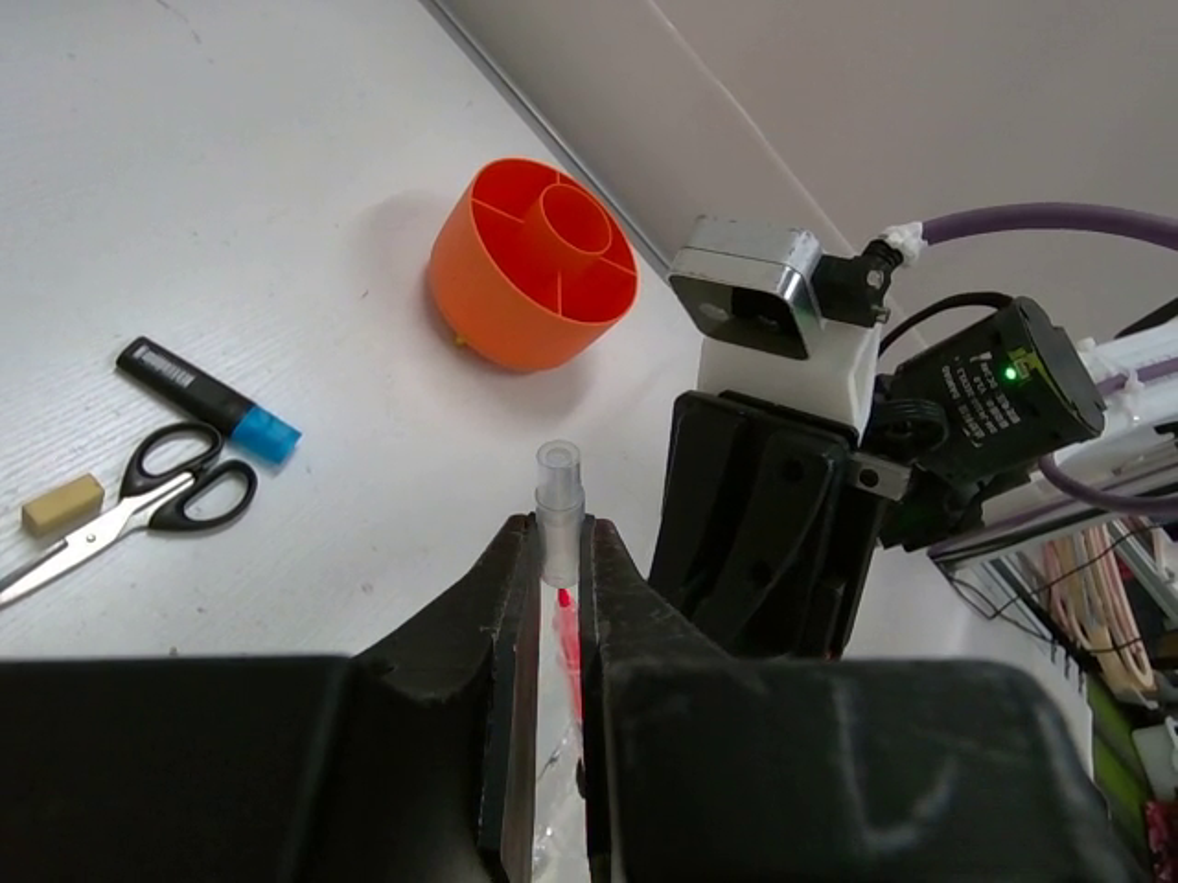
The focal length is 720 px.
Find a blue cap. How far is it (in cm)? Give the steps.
Pixel: (260, 433)
Endpoints: (241, 421), (291, 452)
Size in pixels = √((291 - 241)² + (452 - 421)²) = 59 px
Actual size ≈ 3.3 cm
Distance from the camera = focal length · actual size / size in pixels = 720 · 3.3 / 59 = 40.3 cm
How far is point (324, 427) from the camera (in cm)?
46.6
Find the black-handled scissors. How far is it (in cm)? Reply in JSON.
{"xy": [153, 497], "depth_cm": 38.4}
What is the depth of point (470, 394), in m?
0.548
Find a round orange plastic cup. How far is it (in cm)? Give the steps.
Pixel: (534, 275)
Endpoints: (458, 337), (596, 199)
Size in pixels = √((596 - 458)² + (337 - 199)²) = 195 px
Actual size ≈ 14.6 cm
Distance from the camera = focal length · actual size / size in pixels = 720 · 14.6 / 195 = 53.9 cm
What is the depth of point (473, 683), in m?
0.064
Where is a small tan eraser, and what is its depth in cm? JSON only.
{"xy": [67, 504], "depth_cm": 34.6}
